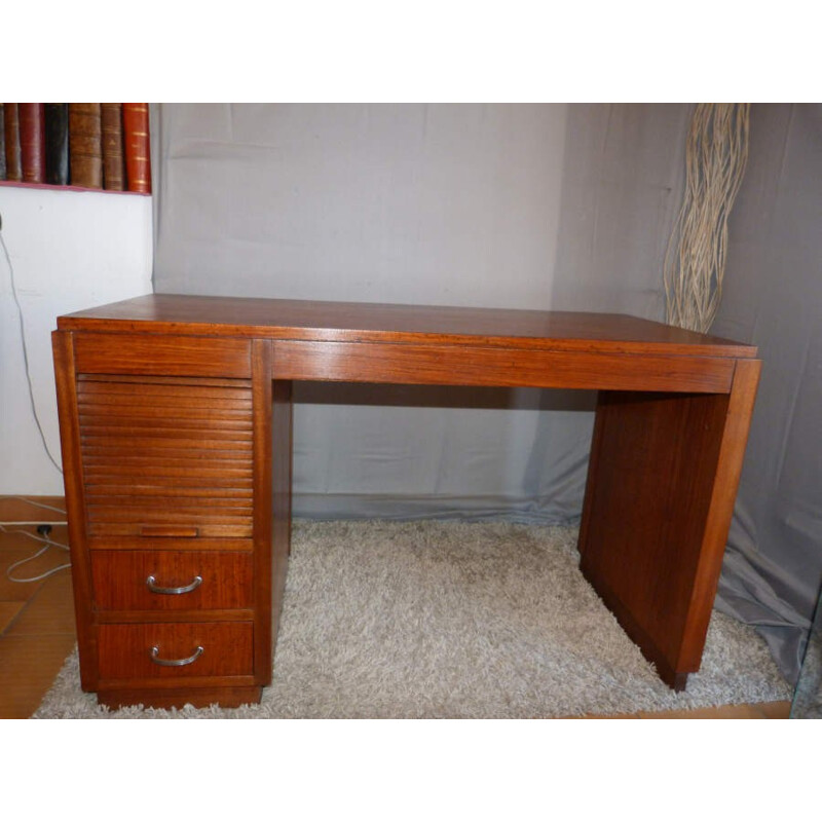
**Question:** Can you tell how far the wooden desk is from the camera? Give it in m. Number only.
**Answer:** 1.67

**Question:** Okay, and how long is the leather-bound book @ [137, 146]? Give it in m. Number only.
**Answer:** 0.22

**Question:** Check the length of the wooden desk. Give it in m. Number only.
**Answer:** 1.28

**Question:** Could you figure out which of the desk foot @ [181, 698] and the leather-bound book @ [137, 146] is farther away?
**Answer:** leather-bound book

